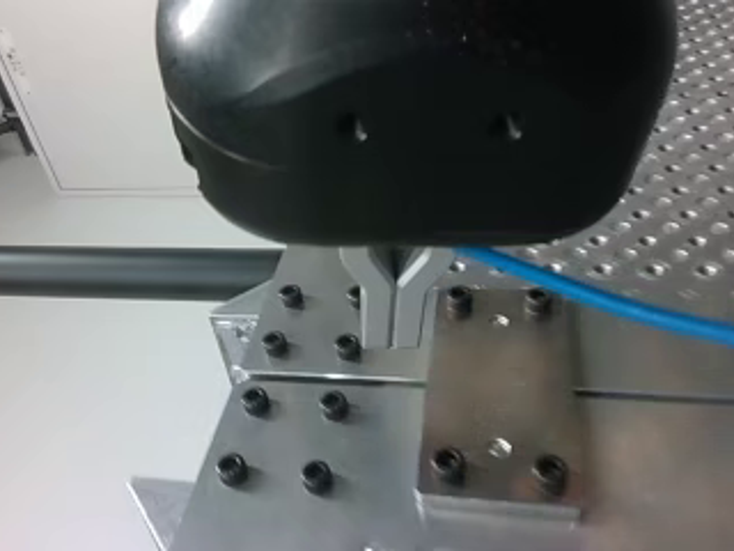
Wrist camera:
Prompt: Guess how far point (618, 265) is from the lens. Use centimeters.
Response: 29.9 cm

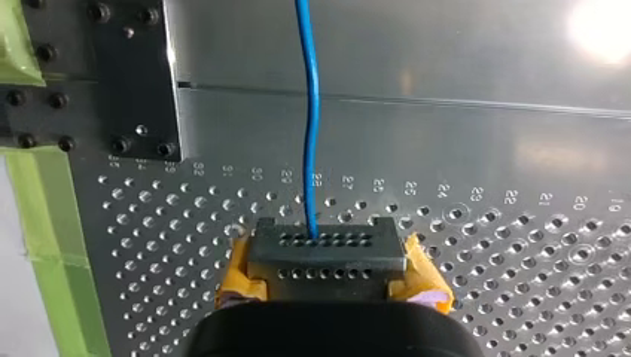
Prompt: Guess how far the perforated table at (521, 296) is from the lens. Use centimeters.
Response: 30.2 cm

